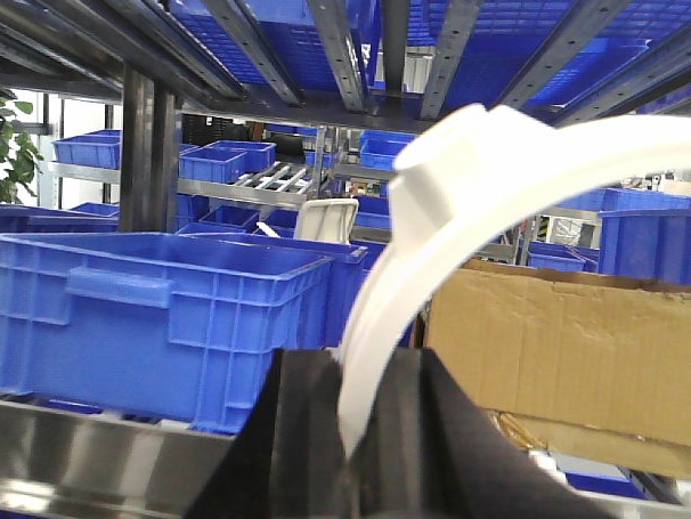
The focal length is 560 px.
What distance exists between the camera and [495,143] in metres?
0.094

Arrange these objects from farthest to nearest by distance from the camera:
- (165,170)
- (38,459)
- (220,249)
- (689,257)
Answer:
(165,170) > (220,249) > (689,257) > (38,459)

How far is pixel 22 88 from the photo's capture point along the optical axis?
4.475 feet

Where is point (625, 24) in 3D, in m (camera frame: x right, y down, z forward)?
(0.388, -0.327, 0.775)

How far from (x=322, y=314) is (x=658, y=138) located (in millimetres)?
823

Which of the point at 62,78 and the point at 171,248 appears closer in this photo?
the point at 171,248

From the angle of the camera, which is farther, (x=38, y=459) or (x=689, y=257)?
(x=689, y=257)

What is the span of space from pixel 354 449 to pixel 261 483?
0.060 feet

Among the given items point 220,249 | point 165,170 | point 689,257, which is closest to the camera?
point 689,257

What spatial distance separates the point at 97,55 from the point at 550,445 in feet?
3.585

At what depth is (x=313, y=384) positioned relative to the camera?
102 mm

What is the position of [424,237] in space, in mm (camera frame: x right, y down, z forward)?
(13, -4, 94)

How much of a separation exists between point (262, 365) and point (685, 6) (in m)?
0.673

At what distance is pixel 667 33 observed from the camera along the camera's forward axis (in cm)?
78.7

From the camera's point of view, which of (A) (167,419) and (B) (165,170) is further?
(B) (165,170)

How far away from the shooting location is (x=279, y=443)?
8.8cm

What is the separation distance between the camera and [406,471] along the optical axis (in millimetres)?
87

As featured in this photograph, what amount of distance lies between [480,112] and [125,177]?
4.062 ft

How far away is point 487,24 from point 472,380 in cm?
51.2

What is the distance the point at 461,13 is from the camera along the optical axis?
688 millimetres

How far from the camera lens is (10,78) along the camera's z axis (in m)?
1.381

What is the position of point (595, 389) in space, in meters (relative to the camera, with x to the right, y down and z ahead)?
(0.275, 0.142, 0.628)

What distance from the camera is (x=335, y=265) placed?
0.985 m
